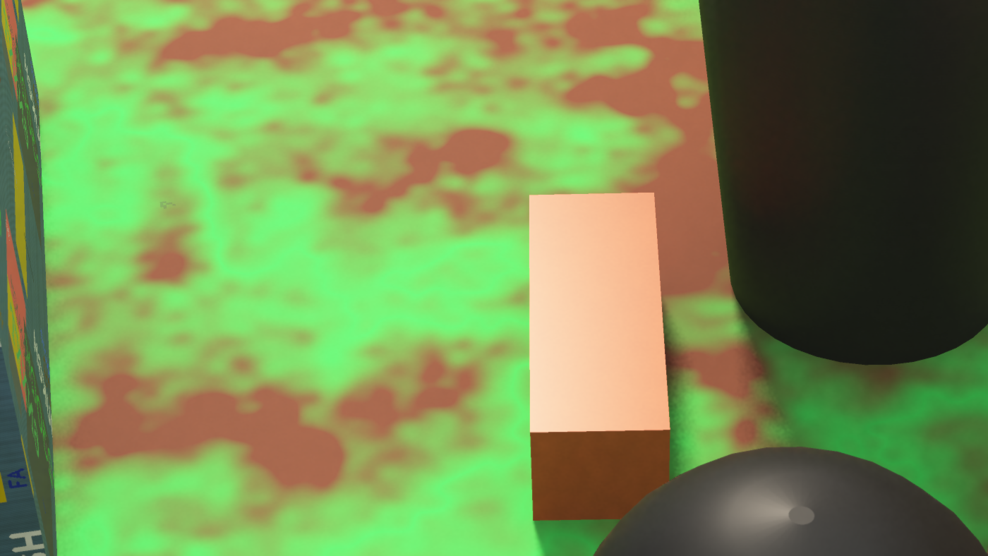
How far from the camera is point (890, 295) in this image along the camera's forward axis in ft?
1.444

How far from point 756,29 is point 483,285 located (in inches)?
3.56

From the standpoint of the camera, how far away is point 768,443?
0.439 m

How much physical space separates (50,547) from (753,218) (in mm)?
136

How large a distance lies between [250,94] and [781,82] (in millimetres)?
151

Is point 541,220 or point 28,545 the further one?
point 541,220

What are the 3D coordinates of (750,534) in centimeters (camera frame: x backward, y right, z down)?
(-33.0, 3.4, 3.4)

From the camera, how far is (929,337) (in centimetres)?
45.0

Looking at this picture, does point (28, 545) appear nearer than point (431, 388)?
Yes

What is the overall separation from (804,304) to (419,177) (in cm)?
9.3

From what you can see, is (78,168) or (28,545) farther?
(78,168)

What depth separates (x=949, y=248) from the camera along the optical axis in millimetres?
434

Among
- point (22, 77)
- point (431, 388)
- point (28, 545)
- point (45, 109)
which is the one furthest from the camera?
point (45, 109)

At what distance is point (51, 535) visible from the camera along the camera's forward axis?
1.366ft

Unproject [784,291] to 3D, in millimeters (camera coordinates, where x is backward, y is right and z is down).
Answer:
(-449, 53, 2)

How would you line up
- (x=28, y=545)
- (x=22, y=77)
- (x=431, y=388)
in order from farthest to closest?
(x=22, y=77)
(x=431, y=388)
(x=28, y=545)

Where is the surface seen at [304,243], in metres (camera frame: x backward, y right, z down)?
(-0.487, -0.037, -0.007)

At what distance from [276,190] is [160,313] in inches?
1.67

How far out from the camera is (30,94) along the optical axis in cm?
50.4

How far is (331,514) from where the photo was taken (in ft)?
1.406

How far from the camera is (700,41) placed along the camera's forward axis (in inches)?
21.13

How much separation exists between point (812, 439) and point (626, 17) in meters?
0.139

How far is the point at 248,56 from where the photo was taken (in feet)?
1.765
